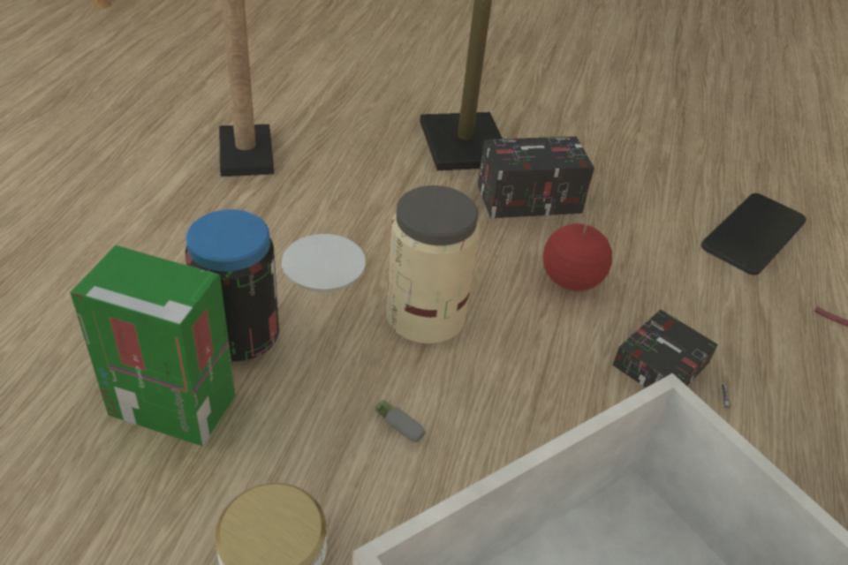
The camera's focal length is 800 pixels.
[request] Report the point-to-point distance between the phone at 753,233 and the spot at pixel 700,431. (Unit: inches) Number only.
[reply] 17.2
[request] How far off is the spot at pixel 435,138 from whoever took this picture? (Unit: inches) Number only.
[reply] 42.3
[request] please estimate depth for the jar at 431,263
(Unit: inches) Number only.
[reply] 29.1
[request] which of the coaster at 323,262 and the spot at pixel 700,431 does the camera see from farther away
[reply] coaster at 323,262
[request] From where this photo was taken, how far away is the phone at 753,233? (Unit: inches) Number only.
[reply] 38.8
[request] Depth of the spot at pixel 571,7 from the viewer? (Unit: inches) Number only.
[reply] 57.3
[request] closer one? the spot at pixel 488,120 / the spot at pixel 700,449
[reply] spot at pixel 700,449
